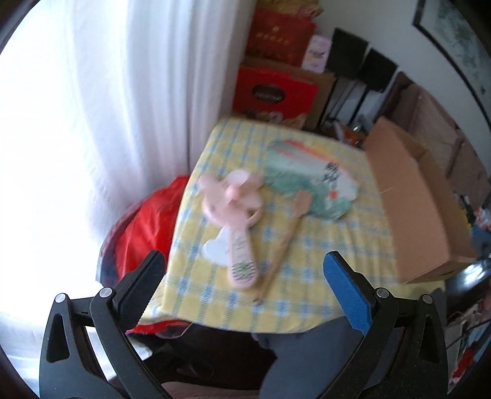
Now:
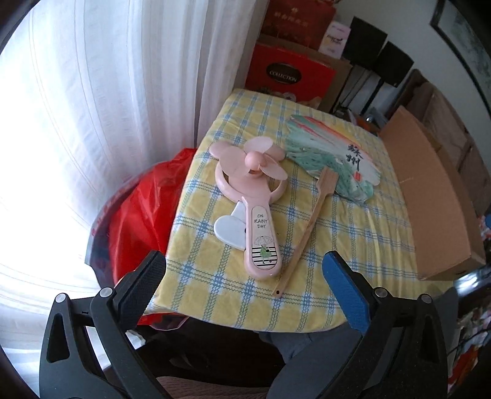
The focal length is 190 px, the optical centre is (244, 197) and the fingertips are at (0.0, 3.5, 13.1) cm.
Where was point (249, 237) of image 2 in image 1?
[231, 256]
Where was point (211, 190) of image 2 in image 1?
[200, 218]
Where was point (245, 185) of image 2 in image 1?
[227, 213]
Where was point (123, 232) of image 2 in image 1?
[129, 253]
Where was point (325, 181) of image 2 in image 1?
[300, 203]
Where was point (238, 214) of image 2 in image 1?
[221, 238]
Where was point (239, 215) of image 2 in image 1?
[222, 239]
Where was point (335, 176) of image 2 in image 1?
[310, 198]
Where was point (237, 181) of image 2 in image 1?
[220, 210]
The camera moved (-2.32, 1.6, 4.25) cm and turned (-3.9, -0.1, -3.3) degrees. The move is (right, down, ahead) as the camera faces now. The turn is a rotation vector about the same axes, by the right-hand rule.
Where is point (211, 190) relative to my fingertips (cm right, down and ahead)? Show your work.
Match in image 1: (200, 218)
Lens distortion: too large to triangulate
Depth by eye ~ 21.1 cm
Right of the camera = (x - centre x) * depth / focal length = (211 - 244) * 21.1 / 190 = -3.7 cm
Down from the camera = (y - centre y) * depth / focal length = (190 - 197) * 21.1 / 190 = -0.8 cm
Offset = (right, down, depth) - fingertips = (-3.7, -0.8, 21.1) - (0.0, 3.5, 13.1) = (-3.7, -4.3, 8.0) cm
Between the fingers? no
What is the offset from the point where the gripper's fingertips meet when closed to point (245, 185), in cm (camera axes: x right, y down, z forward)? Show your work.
Match in image 1: (227, 213)
Lens distortion: small
Without the rotation = (227, 213) rotated by (3.9, 0.1, 3.3) degrees = (227, 199)
Parallax in x = 227 - 245 = -18 px
Pixels from centre = 227 - 244 = -17 px
Depth = (focal length * move right - pixels from centre * move ahead) / parallax = (190 * (-2.32) - (-17) * 4.25) / (-18) = (-440.8 - (-72.25)) / (-18) = -368.55 / (-18) = 20.5 cm
Right of the camera = (x - centre x) * depth / focal length = (245 - 244) * 20.5 / 190 = 0.1 cm
Down from the camera = (y - centre y) * depth / focal length = (185 - 197) * 20.5 / 190 = -1.3 cm
Offset = (right, down, depth) - fingertips = (0.1, -1.3, 20.5) - (0.0, 3.5, 13.1) = (0.1, -4.8, 7.4) cm
Between the fingers? no
